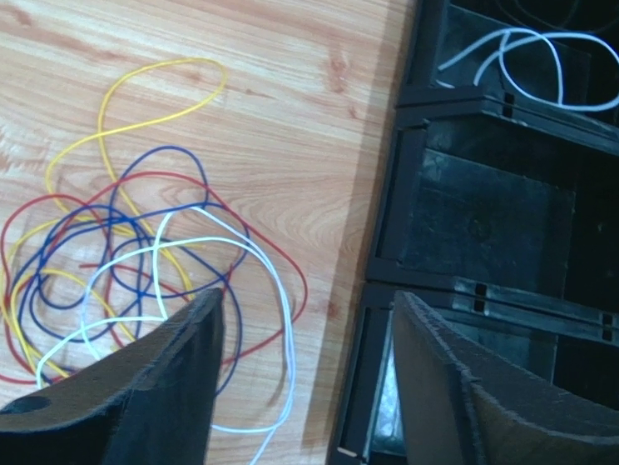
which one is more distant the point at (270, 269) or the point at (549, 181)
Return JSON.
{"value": "point at (549, 181)"}
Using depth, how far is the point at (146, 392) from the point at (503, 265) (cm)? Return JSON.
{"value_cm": 36.6}
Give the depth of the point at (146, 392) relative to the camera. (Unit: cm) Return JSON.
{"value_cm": 8.2}
